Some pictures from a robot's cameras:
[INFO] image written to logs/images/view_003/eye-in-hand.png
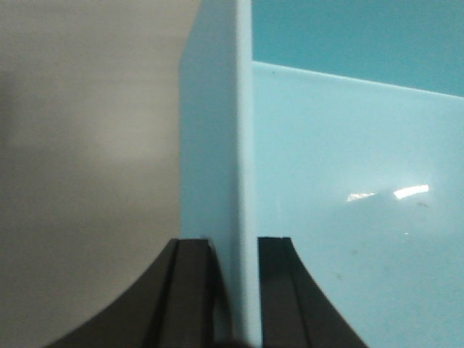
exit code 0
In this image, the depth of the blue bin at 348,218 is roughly 21 cm.
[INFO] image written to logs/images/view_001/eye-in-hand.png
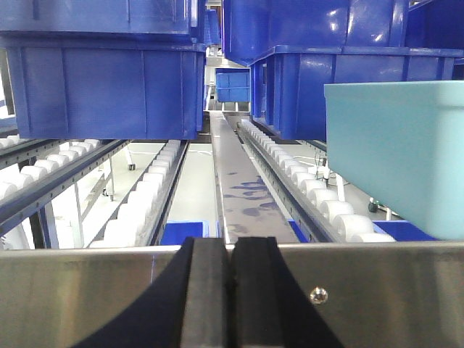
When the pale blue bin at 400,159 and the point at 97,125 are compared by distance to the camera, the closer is the pale blue bin at 400,159.
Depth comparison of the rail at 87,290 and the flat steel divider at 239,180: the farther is the flat steel divider.
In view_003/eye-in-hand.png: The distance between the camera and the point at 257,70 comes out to 22 cm.
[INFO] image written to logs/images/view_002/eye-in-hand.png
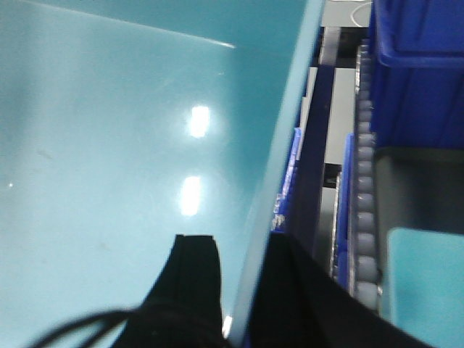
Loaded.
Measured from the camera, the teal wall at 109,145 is 21 cm away.
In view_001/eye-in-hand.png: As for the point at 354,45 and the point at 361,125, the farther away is the point at 354,45.
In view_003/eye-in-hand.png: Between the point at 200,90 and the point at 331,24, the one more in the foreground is the point at 200,90.
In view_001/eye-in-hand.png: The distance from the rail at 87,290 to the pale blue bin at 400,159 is 25 cm.
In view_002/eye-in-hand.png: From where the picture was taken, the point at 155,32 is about 22 cm away.
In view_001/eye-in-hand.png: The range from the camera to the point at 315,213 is 36 cm.
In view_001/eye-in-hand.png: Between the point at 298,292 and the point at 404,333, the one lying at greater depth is the point at 404,333.
